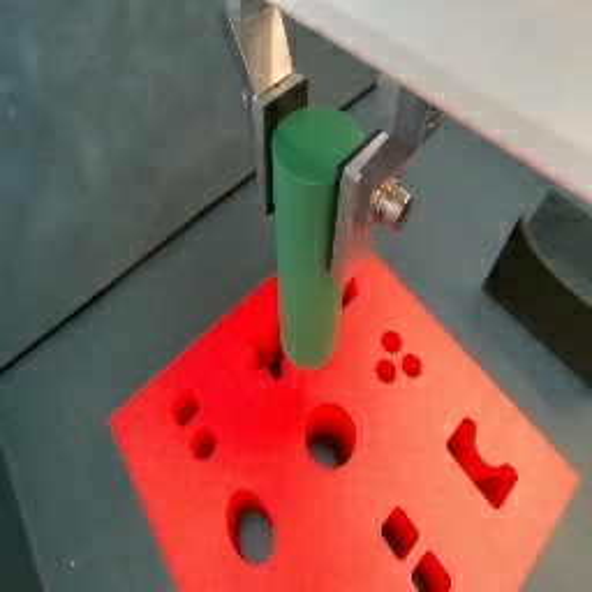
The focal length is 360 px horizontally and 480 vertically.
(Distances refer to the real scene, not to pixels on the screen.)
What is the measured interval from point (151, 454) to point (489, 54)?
252 millimetres

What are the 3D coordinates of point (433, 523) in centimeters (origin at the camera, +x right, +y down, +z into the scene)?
(9.0, 10.6, 22.4)

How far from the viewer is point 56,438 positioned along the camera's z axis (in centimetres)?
30.4

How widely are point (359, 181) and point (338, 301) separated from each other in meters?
0.07

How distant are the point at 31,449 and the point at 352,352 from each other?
27.3 centimetres

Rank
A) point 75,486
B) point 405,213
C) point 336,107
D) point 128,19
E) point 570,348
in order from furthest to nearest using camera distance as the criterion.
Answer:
point 336,107 > point 128,19 > point 570,348 > point 75,486 > point 405,213

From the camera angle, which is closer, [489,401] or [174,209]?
[489,401]

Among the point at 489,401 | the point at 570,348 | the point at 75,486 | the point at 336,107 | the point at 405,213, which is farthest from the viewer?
the point at 336,107

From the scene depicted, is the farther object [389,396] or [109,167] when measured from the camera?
[109,167]

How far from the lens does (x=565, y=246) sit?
0.36m

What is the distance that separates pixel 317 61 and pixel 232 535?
16.93 inches

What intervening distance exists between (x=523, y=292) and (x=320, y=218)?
0.924 feet

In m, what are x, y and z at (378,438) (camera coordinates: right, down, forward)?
(0.061, 0.072, 0.248)

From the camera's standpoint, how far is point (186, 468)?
0.24 metres

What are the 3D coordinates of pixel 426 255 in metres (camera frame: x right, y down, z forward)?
(0.145, -0.034, 0.380)

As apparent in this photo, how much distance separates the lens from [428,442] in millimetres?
246

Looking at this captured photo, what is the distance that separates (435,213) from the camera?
1.332 feet

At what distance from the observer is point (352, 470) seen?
0.24 m

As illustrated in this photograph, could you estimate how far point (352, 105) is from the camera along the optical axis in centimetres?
50.1

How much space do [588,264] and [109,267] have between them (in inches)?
18.82

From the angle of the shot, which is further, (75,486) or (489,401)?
(75,486)

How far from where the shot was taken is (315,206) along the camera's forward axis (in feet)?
0.41

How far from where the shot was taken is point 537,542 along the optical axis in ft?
0.72
